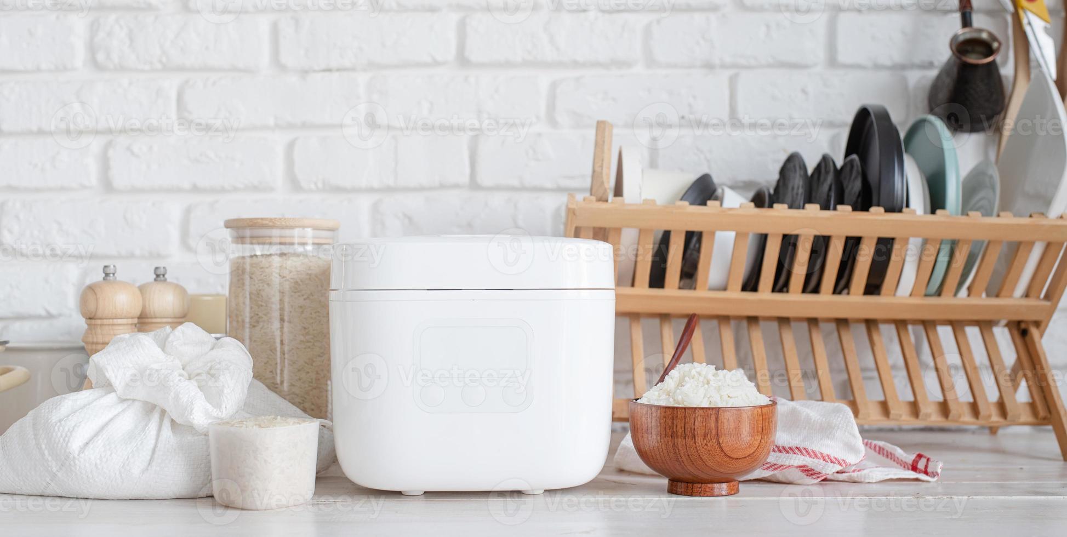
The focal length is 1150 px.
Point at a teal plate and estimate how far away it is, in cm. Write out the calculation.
Pixel: (938, 180)
Edges: (929, 115), (938, 290)
Apparent span = √((938 − 929)² + (290 − 115)²) = 175 px
Physical span ≈ 19.9 cm
Distance = focal length × physical span / apparent span = 1150 × 19.9 / 175 = 130.8 cm
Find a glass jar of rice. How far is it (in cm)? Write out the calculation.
Pixel: (284, 306)
Edges: (271, 218), (299, 408)
Apparent span = √((299 − 271)² + (408 − 218)²) = 192 px
Physical span ≈ 19.3 cm
Distance = focal length × physical span / apparent span = 1150 × 19.3 / 192 = 115.6 cm
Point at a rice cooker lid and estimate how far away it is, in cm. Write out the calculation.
Pixel: (473, 263)
Edges: (334, 265), (614, 263)
Apparent span = √((614 − 334)² + (265 − 263)²) = 280 px
Physical span ≈ 24.7 cm
Distance = focal length × physical span / apparent span = 1150 × 24.7 / 280 = 101.4 cm
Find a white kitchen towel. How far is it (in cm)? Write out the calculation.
Pixel: (820, 450)
Edges: (621, 443), (938, 462)
Apparent span = √((938 − 621)² + (462 − 443)²) = 318 px
Physical span ≈ 30.8 cm
Distance = focal length × physical span / apparent span = 1150 × 30.8 / 318 = 111.4 cm
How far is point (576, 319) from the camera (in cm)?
103.3
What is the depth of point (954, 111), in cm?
145.2
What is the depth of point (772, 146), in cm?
146.9
